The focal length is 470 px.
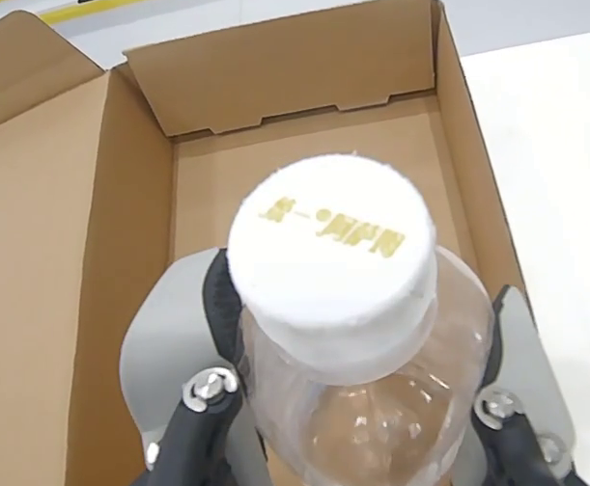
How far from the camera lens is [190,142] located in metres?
0.374

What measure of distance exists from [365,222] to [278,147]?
0.273m

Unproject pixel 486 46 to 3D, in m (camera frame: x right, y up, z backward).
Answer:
(0.611, 0.636, -1.471)

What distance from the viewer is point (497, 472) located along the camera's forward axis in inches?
2.94

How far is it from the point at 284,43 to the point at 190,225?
13.4 centimetres

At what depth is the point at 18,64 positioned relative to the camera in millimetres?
333

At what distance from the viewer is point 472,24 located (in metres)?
1.535

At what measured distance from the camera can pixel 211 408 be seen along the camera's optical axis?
0.091 meters

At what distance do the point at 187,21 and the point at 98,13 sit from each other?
0.443 m

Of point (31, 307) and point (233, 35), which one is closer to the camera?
point (31, 307)

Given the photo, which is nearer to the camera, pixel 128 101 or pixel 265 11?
pixel 128 101

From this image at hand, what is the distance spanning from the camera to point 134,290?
0.290 m

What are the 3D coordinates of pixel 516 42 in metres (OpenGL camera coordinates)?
(0.703, 0.647, -1.447)

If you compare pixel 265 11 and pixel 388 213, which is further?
pixel 265 11

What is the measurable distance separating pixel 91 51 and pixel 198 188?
188.7 cm

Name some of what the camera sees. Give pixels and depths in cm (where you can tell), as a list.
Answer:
- clear plastic bottle (372,420)
- white cap (333,256): 8.3 cm

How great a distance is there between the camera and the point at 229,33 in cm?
31.3

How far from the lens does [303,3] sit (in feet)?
5.908
